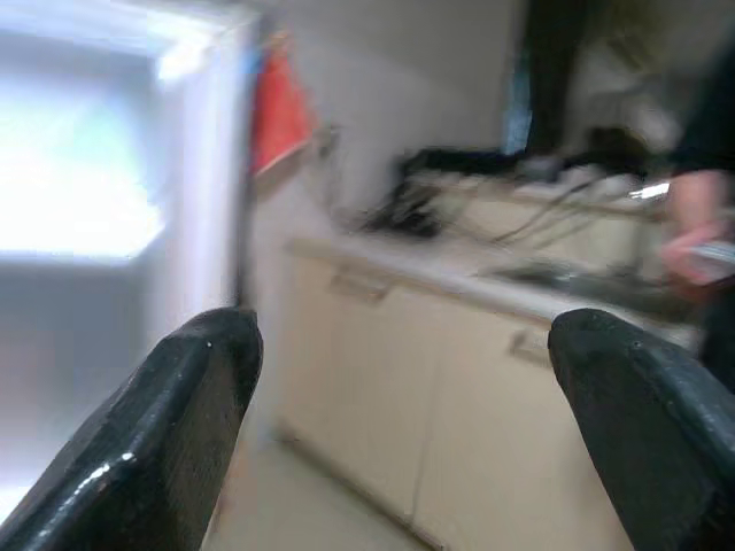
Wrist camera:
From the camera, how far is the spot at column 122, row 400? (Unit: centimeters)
Around 6.3 centimetres.
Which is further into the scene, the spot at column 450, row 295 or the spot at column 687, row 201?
That's the spot at column 450, row 295.
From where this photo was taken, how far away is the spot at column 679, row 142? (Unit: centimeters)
I'd say 84.3 centimetres.
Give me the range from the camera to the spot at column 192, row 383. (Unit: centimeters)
Roughly 6.8 centimetres from the viewpoint.
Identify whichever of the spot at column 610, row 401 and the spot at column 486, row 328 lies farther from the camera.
Farther: the spot at column 486, row 328
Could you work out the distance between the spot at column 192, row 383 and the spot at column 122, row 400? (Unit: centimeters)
It comes to 0.9 centimetres.
